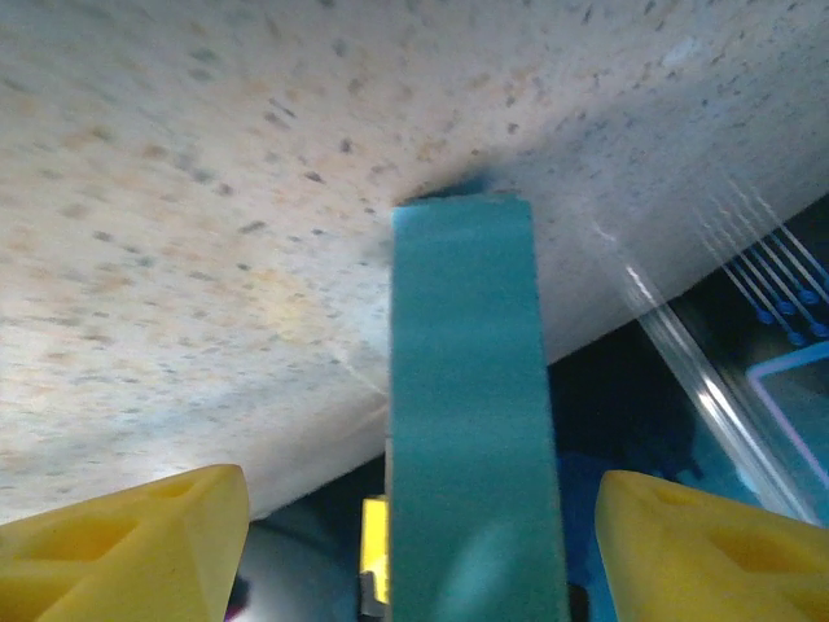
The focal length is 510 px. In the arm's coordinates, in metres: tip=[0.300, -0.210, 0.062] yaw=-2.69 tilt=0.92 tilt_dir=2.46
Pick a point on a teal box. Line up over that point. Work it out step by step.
Teal box: pixel (473, 415)
Where the gripper would land: (299, 264)
Offset right in the picture: about 0.015 m
Offset up in the picture: about 0.012 m (as if seen from straight overhead; perspective puts the point's pixel below the landing spot)
Picture right, in the arm's axes = (cos(yaw), sin(yaw)) = (cos(-2.69), sin(-2.69)) = (-0.900, -0.436)
Picture up, in the arm's axes = (-sin(yaw), cos(yaw)) = (0.436, -0.900)
Move = offset right * picture right + offset up * picture up = 0.015 * (-0.900, -0.436) + 0.012 * (0.436, -0.900) = (-0.008, -0.017) m
New position = tip + move = (0.300, -0.210) + (-0.008, -0.017) = (0.292, -0.227) m
Length of the move = sqrt((-0.008)^2 + (-0.017)^2) = 0.019 m
Lined up before the move (within 0.02 m)? 0.019 < 0.02, so yes
